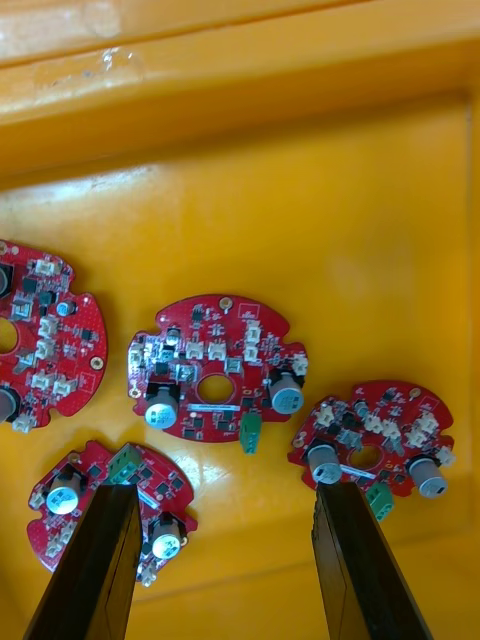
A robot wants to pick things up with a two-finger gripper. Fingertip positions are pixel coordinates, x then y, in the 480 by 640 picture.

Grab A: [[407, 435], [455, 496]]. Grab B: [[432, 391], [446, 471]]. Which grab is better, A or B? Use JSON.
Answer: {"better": "A", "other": "finger_hits_object"}

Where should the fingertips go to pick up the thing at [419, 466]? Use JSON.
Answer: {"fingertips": [[421, 432], [435, 504]]}

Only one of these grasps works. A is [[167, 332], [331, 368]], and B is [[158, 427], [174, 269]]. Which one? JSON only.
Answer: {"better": "B", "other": "finger_hits_object"}

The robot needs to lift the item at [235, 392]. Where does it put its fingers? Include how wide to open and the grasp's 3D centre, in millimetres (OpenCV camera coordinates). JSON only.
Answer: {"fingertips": [[111, 400], [273, 427]], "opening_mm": 89, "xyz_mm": [-19, 56, 213]}

